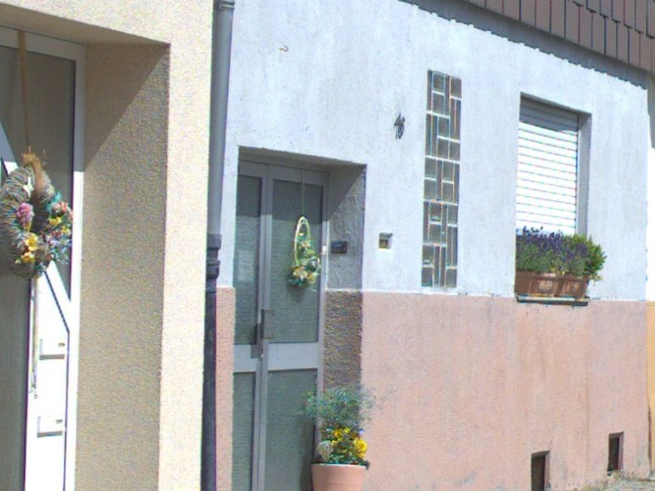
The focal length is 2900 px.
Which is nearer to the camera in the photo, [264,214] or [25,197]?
[25,197]

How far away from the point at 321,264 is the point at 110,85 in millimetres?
2679

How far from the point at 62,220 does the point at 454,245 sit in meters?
4.96

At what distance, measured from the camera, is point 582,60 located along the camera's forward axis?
64.4ft

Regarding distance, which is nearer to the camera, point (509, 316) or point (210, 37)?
point (210, 37)

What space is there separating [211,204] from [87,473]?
1.30m

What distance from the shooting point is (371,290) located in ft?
51.3

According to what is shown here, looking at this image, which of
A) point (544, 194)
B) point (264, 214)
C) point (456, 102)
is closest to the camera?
point (264, 214)

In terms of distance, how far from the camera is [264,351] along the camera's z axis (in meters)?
14.6

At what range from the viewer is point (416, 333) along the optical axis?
16127 millimetres

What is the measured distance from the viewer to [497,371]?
17688 mm

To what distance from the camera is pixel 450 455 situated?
55.1 feet

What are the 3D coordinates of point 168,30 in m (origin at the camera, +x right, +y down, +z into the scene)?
(-0.68, -0.91, 12.44)

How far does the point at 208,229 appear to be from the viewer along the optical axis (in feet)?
42.3

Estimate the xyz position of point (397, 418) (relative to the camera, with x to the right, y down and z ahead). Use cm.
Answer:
(38, 94, 1578)

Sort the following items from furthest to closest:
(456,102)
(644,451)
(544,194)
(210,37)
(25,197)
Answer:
(644,451)
(544,194)
(456,102)
(210,37)
(25,197)

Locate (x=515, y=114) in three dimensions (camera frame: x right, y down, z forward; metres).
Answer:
(1.18, -0.81, 18.09)

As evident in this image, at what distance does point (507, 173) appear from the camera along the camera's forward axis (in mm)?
17887

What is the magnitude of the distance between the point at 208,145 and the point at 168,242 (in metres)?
0.50

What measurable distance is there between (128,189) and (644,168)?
935 cm

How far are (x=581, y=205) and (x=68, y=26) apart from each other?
882cm

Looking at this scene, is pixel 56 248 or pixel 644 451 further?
pixel 644 451

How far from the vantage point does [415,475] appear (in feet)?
52.9
